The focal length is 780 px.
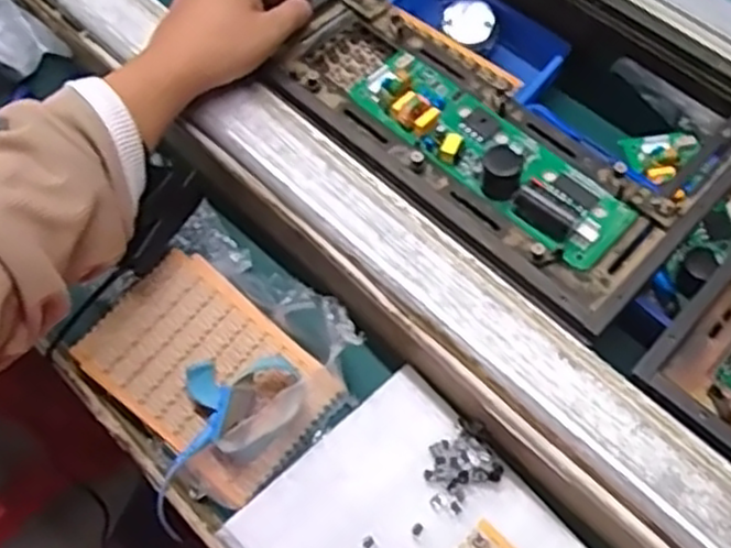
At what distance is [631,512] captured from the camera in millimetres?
375

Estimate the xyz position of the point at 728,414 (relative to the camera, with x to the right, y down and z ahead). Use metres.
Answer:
(0.184, 0.071, 0.392)

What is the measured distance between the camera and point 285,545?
1.402 feet

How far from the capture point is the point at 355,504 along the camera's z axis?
432 mm

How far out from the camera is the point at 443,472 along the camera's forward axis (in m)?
0.435

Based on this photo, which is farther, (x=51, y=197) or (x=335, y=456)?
(x=335, y=456)

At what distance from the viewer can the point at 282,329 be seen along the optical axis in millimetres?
480

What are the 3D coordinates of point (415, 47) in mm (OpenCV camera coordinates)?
(34, -156, 530)

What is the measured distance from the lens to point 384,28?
542 mm

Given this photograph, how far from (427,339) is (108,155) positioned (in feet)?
0.648

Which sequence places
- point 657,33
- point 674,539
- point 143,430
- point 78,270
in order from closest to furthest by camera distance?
point 674,539 → point 78,270 → point 143,430 → point 657,33

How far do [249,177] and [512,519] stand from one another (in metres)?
0.250

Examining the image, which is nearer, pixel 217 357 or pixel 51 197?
pixel 51 197

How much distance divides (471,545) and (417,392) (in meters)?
0.089

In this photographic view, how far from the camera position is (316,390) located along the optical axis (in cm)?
46.5

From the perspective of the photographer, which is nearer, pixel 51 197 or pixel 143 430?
pixel 51 197

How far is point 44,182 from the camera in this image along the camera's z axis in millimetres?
396

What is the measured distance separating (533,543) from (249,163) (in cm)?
27.3

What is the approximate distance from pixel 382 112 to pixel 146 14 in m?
0.193

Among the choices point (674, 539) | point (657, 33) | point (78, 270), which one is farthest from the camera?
point (657, 33)

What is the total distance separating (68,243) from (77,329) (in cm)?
9.2

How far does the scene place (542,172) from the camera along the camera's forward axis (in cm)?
47.5

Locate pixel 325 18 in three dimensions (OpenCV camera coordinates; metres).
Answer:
(-0.029, -0.184, 0.555)
